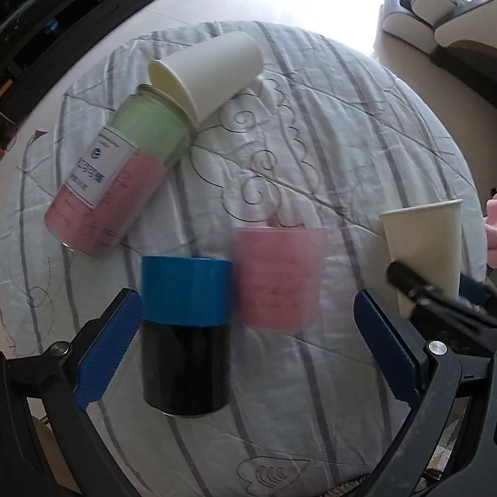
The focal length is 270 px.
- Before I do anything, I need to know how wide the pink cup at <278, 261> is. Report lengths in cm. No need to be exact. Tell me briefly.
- The pink cup at <278, 261> has a width of 6 cm.
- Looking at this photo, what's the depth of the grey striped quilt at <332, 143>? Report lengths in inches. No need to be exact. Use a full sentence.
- The grey striped quilt at <332, 143> lies at roughly 10 in from the camera.
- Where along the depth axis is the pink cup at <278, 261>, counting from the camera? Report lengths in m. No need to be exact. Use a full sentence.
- Looking through the camera, the pink cup at <278, 261> is about 0.17 m away.
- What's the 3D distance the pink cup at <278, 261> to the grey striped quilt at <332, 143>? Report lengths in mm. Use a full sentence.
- The estimated distance from the grey striped quilt at <332, 143> to the pink cup at <278, 261> is 135 mm.
